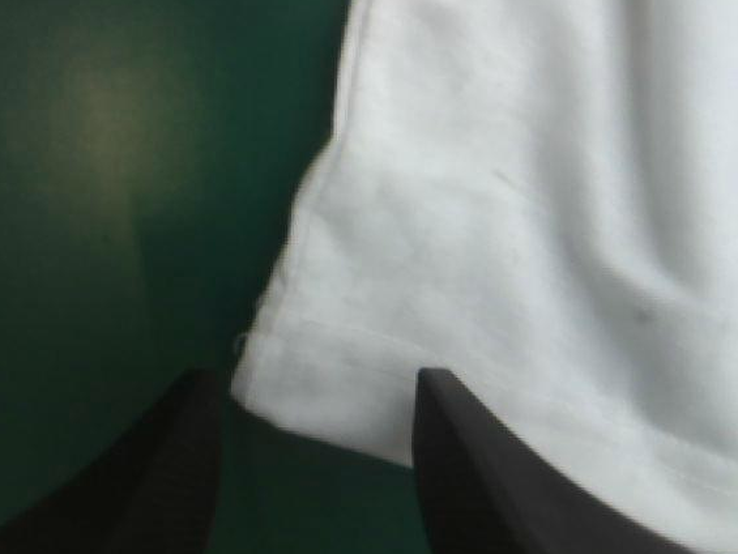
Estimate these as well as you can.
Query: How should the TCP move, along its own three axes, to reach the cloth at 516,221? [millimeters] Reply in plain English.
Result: The hand-frame displacement from the fingertips to the cloth at 516,221 is 37 millimeters right, 33 millimeters up and 15 millimeters forward.
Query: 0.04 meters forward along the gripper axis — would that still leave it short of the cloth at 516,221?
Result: No.
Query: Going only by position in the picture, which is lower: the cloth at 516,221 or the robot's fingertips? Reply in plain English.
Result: The robot's fingertips are lower in the picture.
